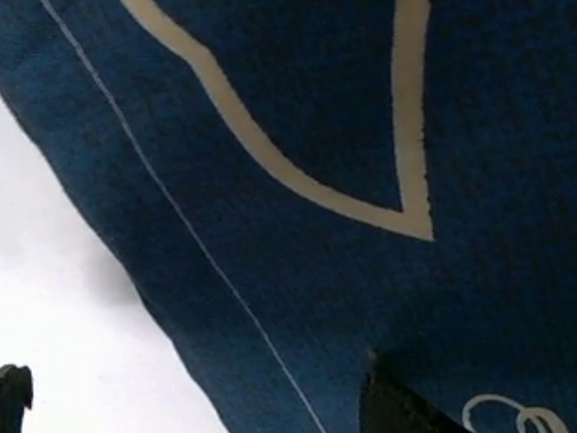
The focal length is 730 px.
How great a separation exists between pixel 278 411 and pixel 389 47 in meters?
0.09

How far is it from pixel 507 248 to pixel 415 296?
20mm

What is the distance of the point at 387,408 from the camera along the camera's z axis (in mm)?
124

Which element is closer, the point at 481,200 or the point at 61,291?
the point at 481,200

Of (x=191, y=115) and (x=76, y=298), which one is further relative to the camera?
(x=76, y=298)

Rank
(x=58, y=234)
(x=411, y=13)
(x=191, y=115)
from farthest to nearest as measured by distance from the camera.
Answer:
(x=58, y=234), (x=191, y=115), (x=411, y=13)

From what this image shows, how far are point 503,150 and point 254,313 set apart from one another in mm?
61

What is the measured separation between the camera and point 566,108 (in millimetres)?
102

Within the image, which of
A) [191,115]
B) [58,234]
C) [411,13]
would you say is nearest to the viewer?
[411,13]

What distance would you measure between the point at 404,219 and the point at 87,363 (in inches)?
4.04

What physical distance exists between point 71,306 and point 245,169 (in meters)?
0.07

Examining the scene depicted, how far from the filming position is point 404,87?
4.23 inches

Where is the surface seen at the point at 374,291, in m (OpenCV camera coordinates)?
(0.015, 0.014, 0.134)

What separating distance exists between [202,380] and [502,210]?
0.09 metres

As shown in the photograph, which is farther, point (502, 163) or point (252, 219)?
point (252, 219)

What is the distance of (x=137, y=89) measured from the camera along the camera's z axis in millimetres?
121

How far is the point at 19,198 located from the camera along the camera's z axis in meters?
0.15

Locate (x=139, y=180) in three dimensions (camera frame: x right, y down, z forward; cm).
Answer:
(-2.8, -0.7, 13.4)

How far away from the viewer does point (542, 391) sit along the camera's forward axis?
13.4 centimetres

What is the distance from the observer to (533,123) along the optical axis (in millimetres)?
105

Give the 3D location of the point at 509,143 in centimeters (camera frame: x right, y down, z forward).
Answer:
(3.1, -1.0, 10.8)

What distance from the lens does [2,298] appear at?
0.18 m

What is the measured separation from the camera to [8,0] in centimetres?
11.9
